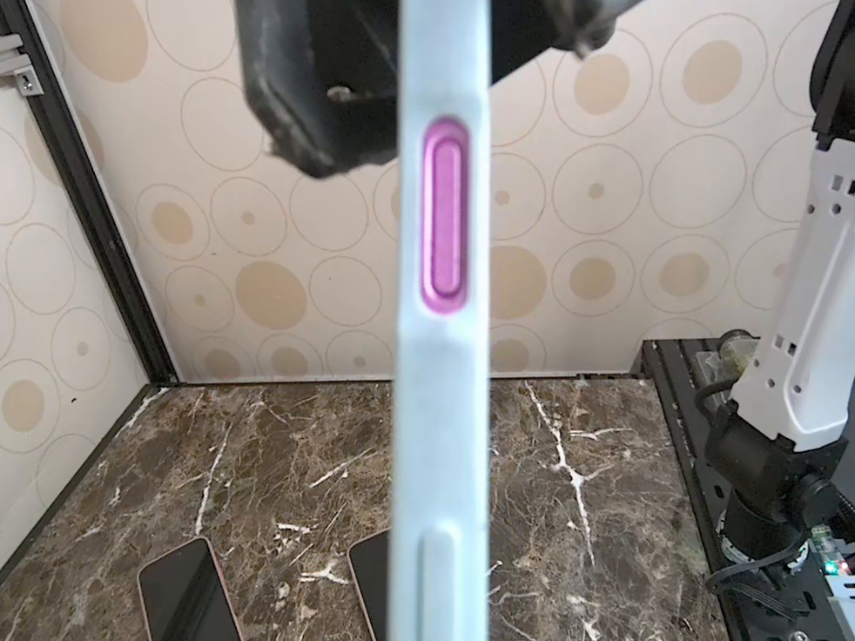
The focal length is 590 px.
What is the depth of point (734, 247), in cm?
71.4
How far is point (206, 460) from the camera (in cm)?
72.5
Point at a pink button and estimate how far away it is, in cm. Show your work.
Location: (446, 217)
Opposite edges: (444, 315), (446, 118)
Span in pixels = √((446 - 444)² + (315 - 118)²) = 197 px
Real span ≈ 2.1 cm
Distance = focal length × real span / span in pixels = 590 × 2.1 / 197 = 6.3 cm
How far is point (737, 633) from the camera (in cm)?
47.2
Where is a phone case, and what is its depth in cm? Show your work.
Location: (441, 388)
Opposite edges: (396, 350), (489, 352)
Span in pixels = √((489 - 396)² + (352 - 350)²) = 93 px
Real span ≈ 1.0 cm
Distance = focal length × real span / span in pixels = 590 × 1.0 / 93 = 6.3 cm
